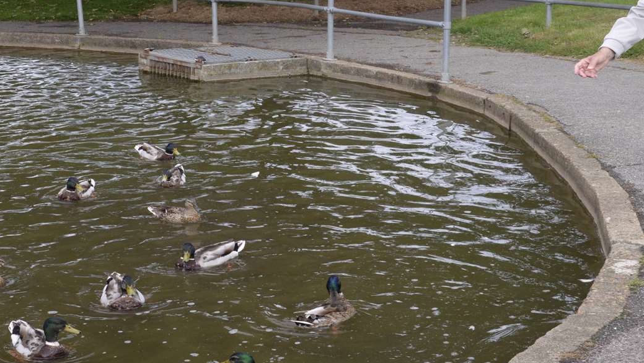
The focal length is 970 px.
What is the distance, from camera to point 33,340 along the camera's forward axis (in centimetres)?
472

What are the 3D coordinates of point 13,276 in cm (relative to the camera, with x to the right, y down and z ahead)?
(-180, 55, 577)

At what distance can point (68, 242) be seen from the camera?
6.34 m

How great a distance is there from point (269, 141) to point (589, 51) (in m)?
5.52

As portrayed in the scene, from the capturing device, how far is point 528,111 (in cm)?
920

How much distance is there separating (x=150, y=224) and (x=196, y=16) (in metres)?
11.7

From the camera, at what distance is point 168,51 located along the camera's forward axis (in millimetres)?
12803

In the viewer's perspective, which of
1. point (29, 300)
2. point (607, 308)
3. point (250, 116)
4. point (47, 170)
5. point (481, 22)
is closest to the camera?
point (607, 308)

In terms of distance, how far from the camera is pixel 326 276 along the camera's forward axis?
5.68 m

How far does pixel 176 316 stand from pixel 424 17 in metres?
13.1

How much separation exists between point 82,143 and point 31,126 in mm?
959

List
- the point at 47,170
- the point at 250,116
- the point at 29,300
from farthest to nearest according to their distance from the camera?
1. the point at 250,116
2. the point at 47,170
3. the point at 29,300

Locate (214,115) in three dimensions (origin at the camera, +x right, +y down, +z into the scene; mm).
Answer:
(-1128, -690, 10232)

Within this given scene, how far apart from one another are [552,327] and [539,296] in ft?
1.57

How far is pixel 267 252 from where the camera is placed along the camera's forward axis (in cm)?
614

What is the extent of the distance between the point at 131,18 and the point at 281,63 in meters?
6.41

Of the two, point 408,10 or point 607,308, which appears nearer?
point 607,308

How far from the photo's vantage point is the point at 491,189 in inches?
290

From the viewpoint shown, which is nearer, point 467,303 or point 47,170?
point 467,303

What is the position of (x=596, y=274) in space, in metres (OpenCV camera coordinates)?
(1.58, 0.54, 5.56)

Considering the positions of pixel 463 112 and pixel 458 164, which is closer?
pixel 458 164

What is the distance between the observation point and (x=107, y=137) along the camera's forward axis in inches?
362

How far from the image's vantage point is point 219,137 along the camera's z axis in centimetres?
925
